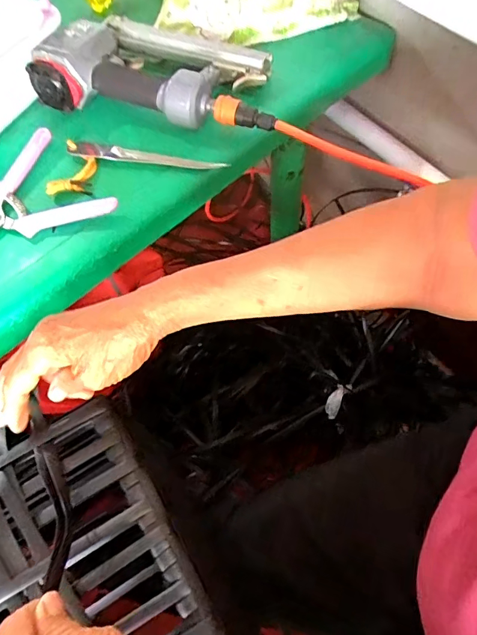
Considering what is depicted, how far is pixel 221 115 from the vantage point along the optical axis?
1.465ft

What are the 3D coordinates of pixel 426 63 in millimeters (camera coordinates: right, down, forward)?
(228, -309, 512)

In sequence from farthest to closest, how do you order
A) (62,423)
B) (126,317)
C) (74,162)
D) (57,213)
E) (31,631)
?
(74,162)
(57,213)
(62,423)
(126,317)
(31,631)

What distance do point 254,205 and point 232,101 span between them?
54.3cm

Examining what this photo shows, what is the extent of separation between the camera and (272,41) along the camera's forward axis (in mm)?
521

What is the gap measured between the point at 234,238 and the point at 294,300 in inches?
26.74

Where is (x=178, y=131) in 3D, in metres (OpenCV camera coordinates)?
(-0.067, -0.207, 0.469)

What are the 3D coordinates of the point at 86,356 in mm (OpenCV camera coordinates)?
(-102, 26, 284)

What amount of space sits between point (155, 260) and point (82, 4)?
1.365 feet

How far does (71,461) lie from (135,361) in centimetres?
9.4

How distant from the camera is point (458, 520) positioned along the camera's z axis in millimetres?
330

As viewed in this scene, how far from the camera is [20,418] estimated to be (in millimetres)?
304

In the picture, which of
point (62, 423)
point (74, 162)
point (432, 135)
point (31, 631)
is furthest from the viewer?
point (432, 135)

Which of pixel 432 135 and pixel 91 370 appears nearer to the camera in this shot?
pixel 91 370

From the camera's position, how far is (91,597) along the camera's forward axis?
274 millimetres

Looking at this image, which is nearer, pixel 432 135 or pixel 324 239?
pixel 324 239

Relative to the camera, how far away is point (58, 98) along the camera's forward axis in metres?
0.47

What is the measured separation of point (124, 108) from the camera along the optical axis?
0.47 m

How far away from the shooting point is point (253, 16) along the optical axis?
52.7 cm

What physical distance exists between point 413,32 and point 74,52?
383 mm

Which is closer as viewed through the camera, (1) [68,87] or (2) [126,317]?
(2) [126,317]

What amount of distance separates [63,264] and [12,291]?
51 millimetres

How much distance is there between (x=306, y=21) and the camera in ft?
1.72
